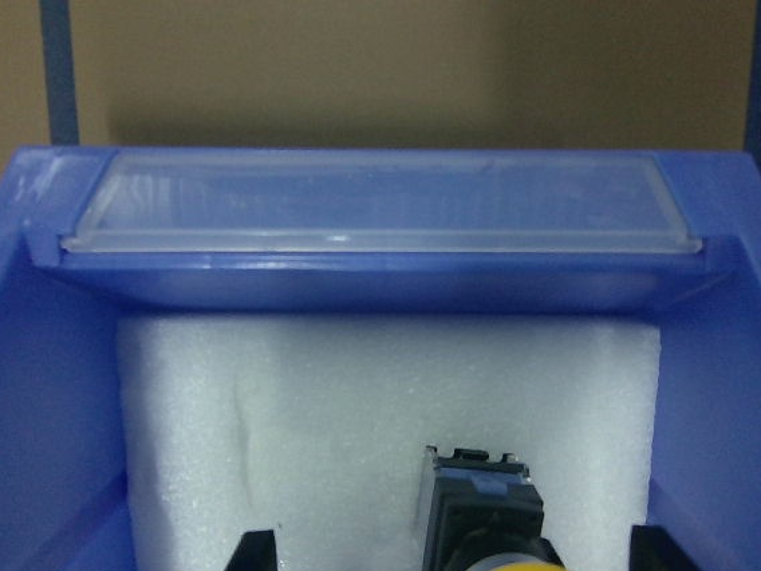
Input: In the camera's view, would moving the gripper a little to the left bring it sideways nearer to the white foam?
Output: yes
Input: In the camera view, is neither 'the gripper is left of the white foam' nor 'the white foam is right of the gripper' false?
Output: no
